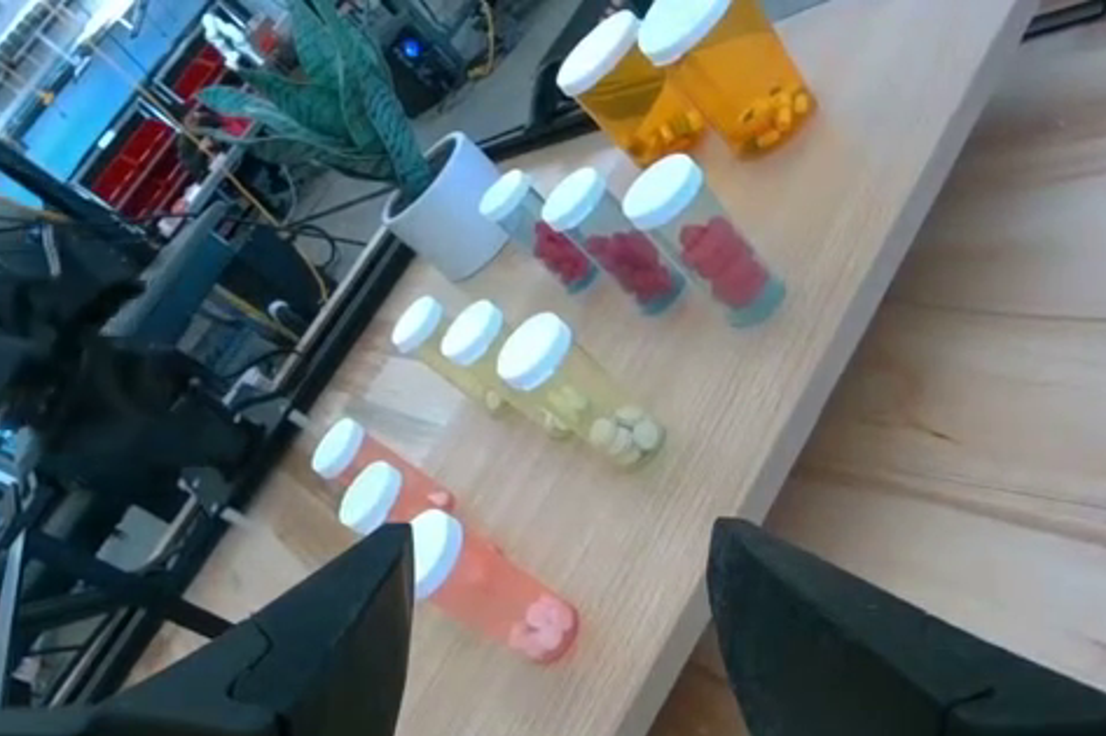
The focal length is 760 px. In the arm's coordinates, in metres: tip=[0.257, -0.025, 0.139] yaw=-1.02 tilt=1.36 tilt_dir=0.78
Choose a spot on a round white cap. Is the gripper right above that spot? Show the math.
Round white cap: pixel (667, 185)
Where the gripper would land: below the picture
Error right in the picture ≈ 0.025 m
Error up in the picture ≈ 0.167 m
Picture right, in the arm's axes = (cos(yaw), sin(yaw)) = (cos(-1.02), sin(-1.02)) = (0.523, -0.852)
Picture up, in the arm's axes = (-sin(yaw), cos(yaw)) = (0.852, 0.523)
Move = error right × picture right + error up × picture up = 0.025 × (0.523, -0.852) + 0.167 × (0.852, 0.523) = (0.155, 0.066) m
New position = tip + move = (0.257, -0.025) + (0.155, 0.066) = (0.412, 0.041) m
Length of the move = √(0.155² + 0.066²) = 0.168 m
Lined up (within 0.02 m)? 0.168 ≥ 0.02, so no
